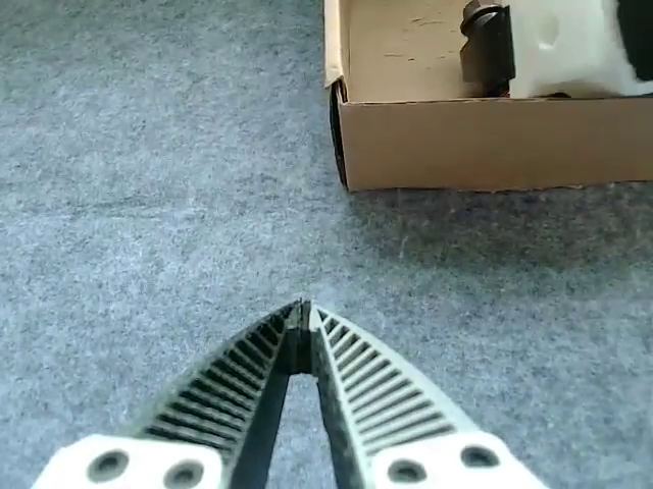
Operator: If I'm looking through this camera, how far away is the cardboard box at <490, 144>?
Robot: 16.6cm
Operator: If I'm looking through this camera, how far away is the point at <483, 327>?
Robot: 17.5cm
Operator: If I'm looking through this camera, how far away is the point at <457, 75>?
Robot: 23.1cm
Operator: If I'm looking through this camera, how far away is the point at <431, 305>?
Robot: 18.0cm
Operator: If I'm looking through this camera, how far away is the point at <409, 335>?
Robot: 17.6cm
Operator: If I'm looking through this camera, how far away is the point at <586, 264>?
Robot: 18.1cm
